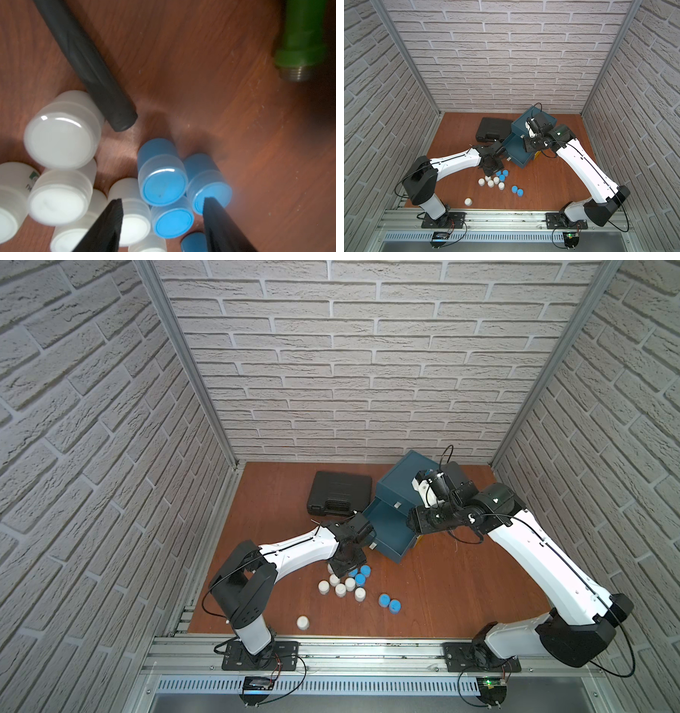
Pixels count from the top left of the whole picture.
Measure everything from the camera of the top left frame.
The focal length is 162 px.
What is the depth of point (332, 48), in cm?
13.2
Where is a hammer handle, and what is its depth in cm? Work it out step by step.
Position in the image: (82, 45)
Endpoints: (62, 51), (88, 34)
Span in pixels = √((88 − 62)² + (51 − 34)²) = 31 px
Physical span ≈ 1.6 cm
Depth = focal length × physical span ÷ span in pixels = 162 × 1.6 ÷ 31 = 8.4 cm
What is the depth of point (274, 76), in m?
0.131
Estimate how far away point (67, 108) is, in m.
0.084
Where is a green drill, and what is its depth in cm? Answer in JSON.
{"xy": [299, 12], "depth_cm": 9.7}
